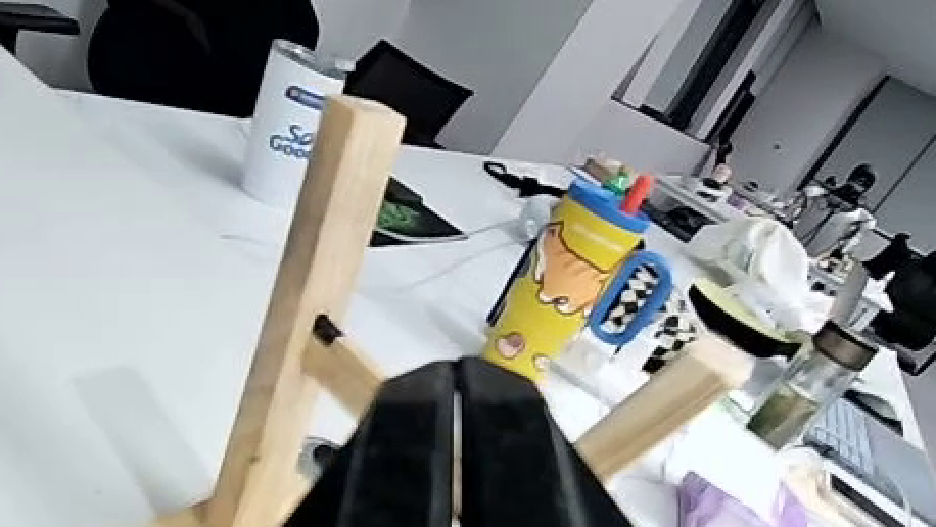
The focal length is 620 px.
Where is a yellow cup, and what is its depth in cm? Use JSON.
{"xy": [581, 264], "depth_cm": 56.4}
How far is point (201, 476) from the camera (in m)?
0.362
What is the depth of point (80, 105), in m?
0.725
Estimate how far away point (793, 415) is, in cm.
74.0
